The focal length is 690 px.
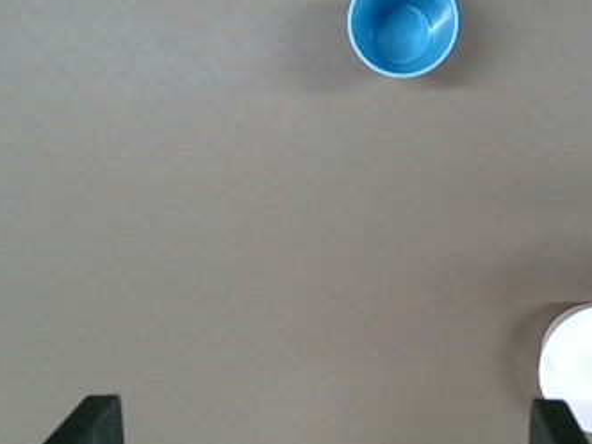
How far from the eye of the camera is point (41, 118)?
2.163 feet

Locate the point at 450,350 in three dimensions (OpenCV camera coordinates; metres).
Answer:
(0.147, 0.121, 0.652)

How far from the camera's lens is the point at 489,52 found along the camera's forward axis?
59.5 centimetres

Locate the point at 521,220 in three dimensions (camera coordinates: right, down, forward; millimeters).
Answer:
(208, -1, 620)

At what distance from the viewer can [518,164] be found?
61.0cm

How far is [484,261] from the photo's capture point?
24.87 inches

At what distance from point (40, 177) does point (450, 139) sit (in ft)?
1.256

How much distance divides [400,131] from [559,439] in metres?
0.508

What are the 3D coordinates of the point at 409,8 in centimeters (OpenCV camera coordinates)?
(9.8, -18.5, 58.1)

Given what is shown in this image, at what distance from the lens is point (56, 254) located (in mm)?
684

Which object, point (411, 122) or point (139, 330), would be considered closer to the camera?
point (411, 122)

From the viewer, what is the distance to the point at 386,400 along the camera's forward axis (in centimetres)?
67.0

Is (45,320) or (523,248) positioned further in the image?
(45,320)

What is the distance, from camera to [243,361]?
68.0cm

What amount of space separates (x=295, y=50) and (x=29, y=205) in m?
0.290

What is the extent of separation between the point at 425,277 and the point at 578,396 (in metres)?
0.189

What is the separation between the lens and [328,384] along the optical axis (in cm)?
67.4

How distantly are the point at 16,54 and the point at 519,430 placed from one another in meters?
0.589

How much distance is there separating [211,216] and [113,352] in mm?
167

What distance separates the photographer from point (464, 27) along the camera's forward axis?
59.3 cm

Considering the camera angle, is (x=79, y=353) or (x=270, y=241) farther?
(x=79, y=353)
